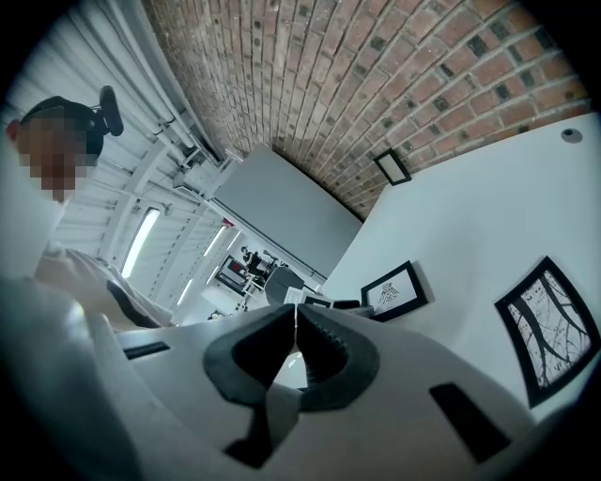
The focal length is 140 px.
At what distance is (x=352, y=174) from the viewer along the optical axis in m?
0.743

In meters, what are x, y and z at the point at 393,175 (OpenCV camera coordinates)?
(0.418, -0.268, 0.526)

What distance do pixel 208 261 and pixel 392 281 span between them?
4.098m

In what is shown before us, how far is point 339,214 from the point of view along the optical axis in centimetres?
98.3

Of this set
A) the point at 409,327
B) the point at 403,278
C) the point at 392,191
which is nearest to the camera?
the point at 409,327

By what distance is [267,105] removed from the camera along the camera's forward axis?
607mm

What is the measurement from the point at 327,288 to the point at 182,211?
3.389 meters

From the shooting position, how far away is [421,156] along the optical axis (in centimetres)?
38.9

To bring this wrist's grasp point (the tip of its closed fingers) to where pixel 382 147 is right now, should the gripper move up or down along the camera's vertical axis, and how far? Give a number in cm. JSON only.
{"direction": "up", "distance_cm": 42.0}

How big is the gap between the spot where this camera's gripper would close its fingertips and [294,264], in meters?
0.821

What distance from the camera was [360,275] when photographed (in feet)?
1.433

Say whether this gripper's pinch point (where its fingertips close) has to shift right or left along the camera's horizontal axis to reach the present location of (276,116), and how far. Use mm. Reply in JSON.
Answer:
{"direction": "left", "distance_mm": 114}

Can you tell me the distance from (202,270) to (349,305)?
414.3cm

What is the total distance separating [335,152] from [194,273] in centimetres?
424.2

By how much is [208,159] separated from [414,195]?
2.495m

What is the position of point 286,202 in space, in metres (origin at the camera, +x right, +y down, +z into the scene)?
(-0.074, -0.223, 0.911)

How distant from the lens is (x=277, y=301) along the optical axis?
1.385 metres

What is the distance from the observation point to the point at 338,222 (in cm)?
98.0

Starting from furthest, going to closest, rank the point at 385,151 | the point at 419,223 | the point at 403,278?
the point at 385,151
the point at 419,223
the point at 403,278

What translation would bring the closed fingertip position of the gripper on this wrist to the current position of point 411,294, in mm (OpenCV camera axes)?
(247, 70, 136)

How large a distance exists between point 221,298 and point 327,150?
157.82 inches

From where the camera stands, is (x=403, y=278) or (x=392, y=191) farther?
(x=392, y=191)

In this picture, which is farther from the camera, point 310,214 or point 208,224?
point 208,224

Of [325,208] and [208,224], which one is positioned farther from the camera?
[208,224]

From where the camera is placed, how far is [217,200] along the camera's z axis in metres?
0.826

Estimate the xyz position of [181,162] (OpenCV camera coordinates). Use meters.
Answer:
(-1.584, -1.002, 1.485)

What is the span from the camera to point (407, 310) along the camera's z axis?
0.230 meters
